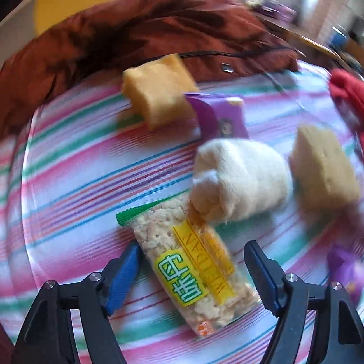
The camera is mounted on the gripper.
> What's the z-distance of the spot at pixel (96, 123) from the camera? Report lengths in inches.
6.3 inches
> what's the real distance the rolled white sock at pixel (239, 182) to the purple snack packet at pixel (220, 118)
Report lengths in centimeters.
6.1 centimeters
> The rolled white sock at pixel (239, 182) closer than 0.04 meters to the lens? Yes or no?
No
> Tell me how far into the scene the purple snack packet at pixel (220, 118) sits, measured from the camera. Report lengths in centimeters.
12.9 centimeters
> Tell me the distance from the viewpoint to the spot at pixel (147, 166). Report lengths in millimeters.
142 millimeters
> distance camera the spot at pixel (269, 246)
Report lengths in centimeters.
11.8 centimeters
